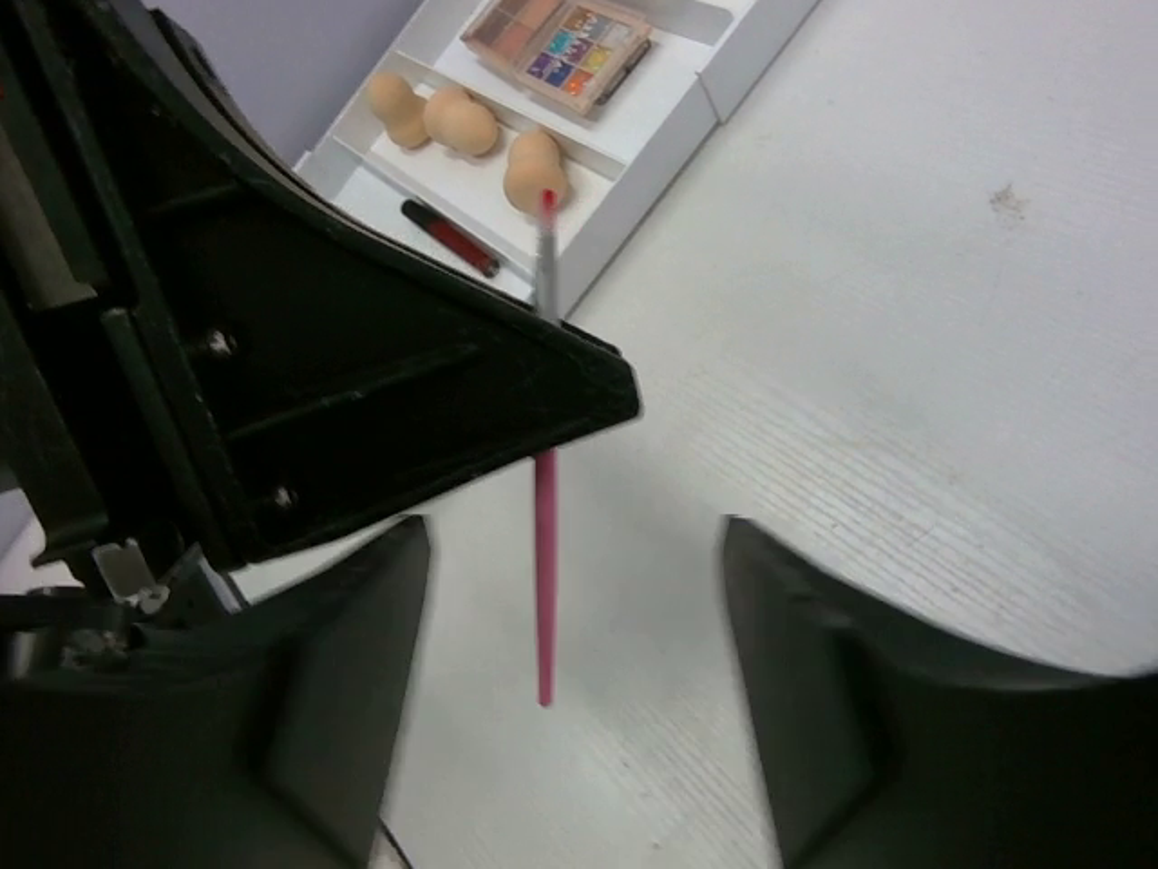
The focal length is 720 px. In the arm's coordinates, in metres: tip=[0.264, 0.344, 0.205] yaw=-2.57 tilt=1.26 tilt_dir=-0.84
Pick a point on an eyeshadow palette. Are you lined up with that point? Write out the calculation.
Eyeshadow palette: at (572, 53)
Going straight down, the gripper lands at: (781, 624)
Offset right in the picture ≈ -0.088 m
Offset up in the picture ≈ 0.359 m
Picture right, in the arm's axes = (cos(yaw), sin(yaw)) = (cos(-2.57), sin(-2.57)) = (-0.841, -0.541)
Picture up, in the arm's axes = (-sin(yaw), cos(yaw)) = (0.541, -0.841)
Move = offset right × picture right + offset up × picture up = -0.088 × (-0.841, -0.541) + 0.359 × (0.541, -0.841) = (0.268, -0.254) m
New position = tip + move = (0.264, 0.344) + (0.268, -0.254) = (0.532, 0.090) m
Distance to move = √(0.268² + (-0.254)²) = 0.369 m
Lined up (within 0.02 m)? 0.369 ≥ 0.02, so no
